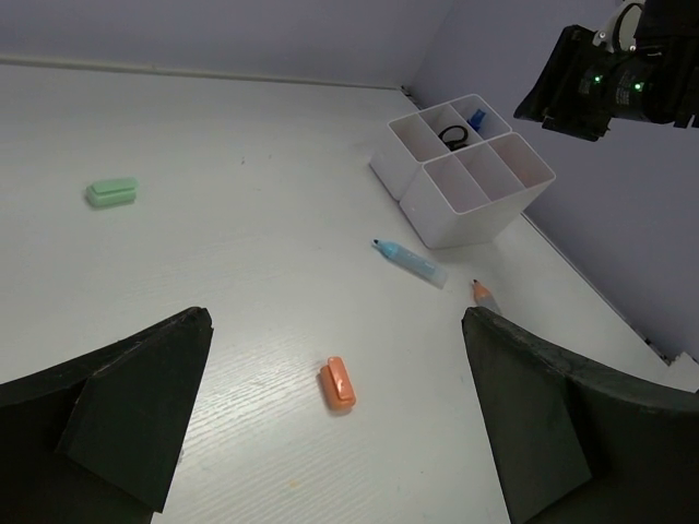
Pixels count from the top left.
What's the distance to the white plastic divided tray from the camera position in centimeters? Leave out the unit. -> 55.0
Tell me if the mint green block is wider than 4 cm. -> no
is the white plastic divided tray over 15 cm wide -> yes
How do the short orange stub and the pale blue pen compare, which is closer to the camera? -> short orange stub
